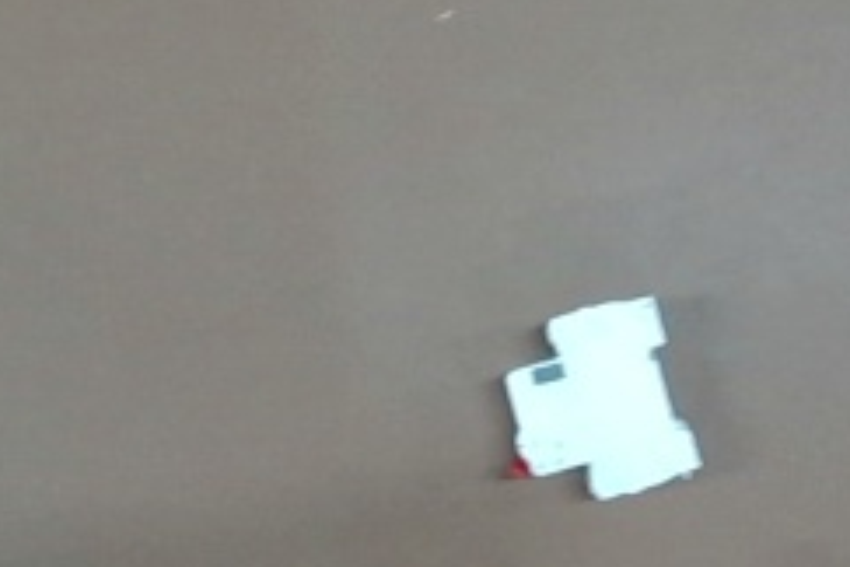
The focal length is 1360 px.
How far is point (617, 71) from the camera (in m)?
0.59
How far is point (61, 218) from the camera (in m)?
0.59
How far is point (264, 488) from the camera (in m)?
0.59
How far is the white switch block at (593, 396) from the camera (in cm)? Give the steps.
Actual size ≈ 7.8 cm
Edges: (569, 312), (621, 494)
Size in pixels = √((621 − 569)² + (494 − 312)²) = 189 px
Distance = focal length × actual size ÷ size in pixels = 1360 × 7.8 ÷ 189 = 56.1 cm
